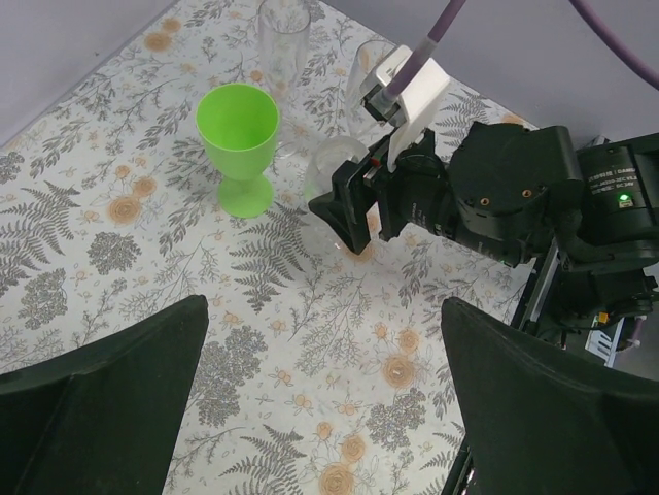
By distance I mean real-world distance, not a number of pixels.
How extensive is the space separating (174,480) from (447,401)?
0.330 metres

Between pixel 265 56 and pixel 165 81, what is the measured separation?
0.816ft

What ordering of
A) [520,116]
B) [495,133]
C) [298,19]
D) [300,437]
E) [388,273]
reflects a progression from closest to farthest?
1. [495,133]
2. [298,19]
3. [300,437]
4. [388,273]
5. [520,116]

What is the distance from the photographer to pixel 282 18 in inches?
16.38

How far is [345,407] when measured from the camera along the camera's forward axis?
0.482 m

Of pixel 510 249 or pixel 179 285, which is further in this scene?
pixel 179 285

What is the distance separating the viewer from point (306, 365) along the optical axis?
49.2cm

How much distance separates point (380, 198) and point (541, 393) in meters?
0.257

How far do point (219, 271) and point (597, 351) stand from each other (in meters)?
0.532

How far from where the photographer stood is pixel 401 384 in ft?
1.647

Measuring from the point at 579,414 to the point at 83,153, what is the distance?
630mm

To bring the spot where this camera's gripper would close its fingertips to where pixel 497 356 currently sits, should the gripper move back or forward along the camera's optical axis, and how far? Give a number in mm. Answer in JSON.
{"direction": "back", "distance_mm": 49}

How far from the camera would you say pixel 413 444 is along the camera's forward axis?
1.572 feet

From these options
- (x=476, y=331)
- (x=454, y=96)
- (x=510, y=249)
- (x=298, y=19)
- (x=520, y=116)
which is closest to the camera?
(x=476, y=331)

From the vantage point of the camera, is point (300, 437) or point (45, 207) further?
point (45, 207)

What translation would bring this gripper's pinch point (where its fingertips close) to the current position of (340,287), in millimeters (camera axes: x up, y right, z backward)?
(-27, 15, -384)

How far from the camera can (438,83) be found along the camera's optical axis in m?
0.279

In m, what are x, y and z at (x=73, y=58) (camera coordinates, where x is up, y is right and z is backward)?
(0.276, -0.367, -0.562)

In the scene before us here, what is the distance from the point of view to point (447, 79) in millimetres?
283

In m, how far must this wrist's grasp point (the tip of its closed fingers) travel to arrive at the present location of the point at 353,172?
0.178

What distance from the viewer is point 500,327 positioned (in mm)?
110

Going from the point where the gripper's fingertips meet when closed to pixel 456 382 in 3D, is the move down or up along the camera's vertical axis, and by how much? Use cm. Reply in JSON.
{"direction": "down", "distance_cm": 2.4}

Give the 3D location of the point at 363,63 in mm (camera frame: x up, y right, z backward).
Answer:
(194, 33, -409)

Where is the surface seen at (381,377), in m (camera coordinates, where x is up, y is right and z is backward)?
(-0.156, 0.062, -0.501)

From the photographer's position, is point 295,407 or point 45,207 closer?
point 295,407

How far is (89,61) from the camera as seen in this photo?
23.12 inches

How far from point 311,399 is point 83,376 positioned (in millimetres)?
432
